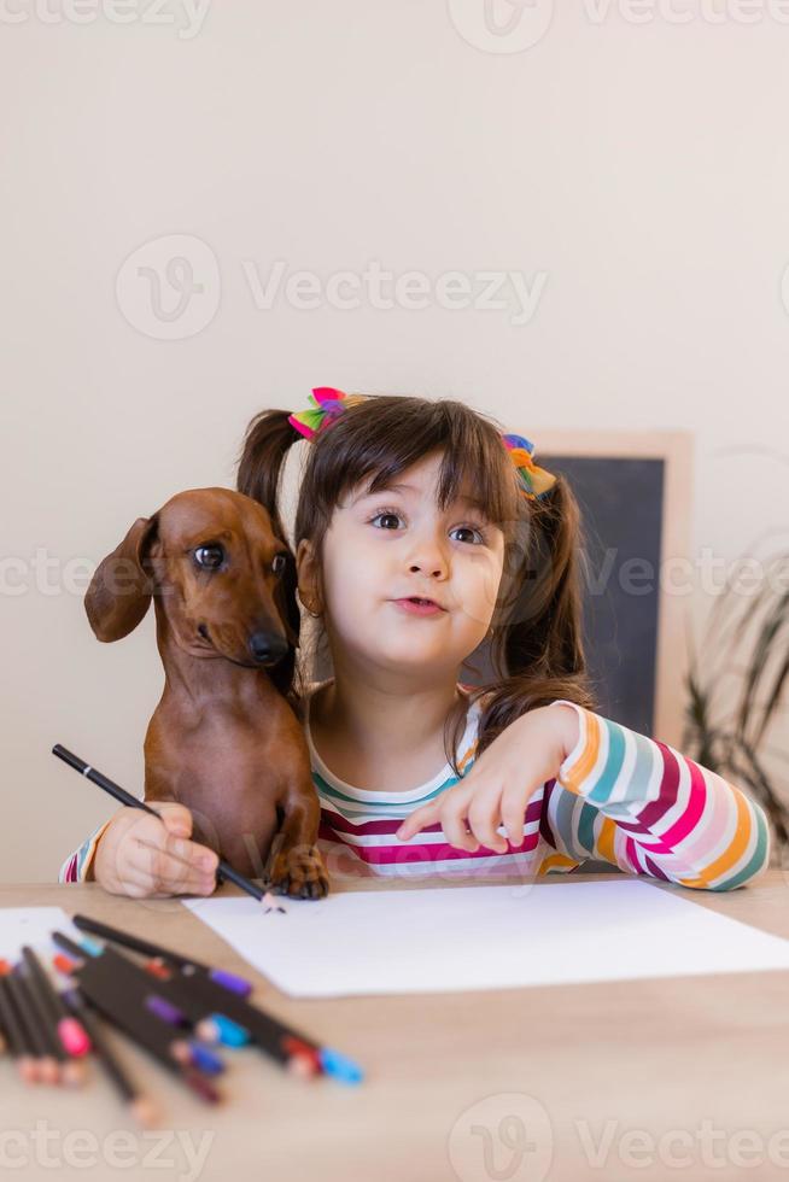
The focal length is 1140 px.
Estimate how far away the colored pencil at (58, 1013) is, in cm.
44.2
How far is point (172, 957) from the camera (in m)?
0.54
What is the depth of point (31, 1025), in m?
0.44
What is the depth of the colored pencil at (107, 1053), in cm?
41.1
